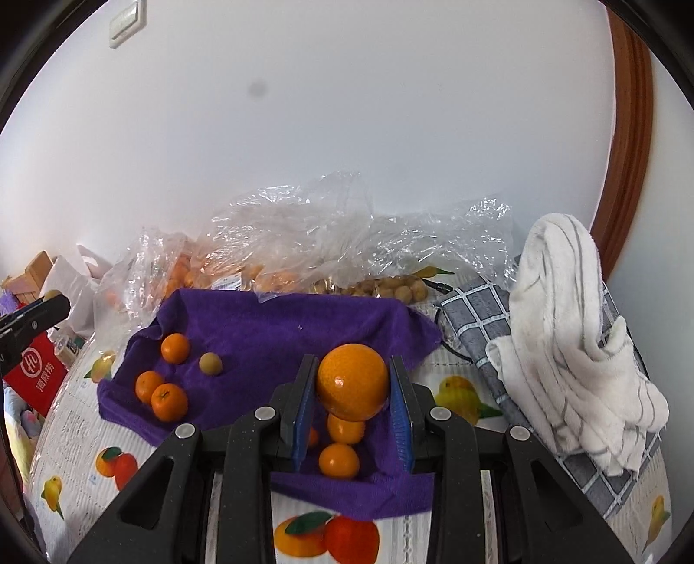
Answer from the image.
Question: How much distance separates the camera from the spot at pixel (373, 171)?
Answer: 333 millimetres.

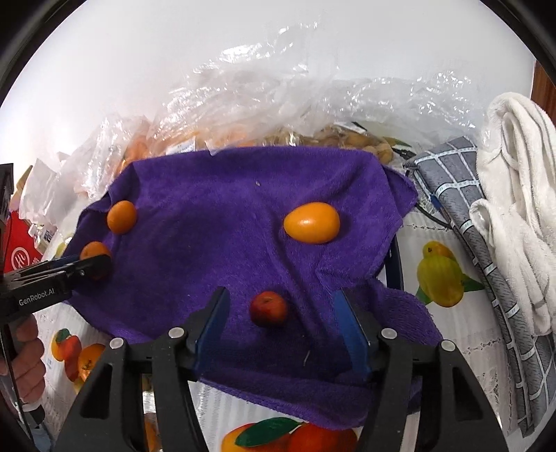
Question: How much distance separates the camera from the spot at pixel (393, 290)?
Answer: 109 millimetres.

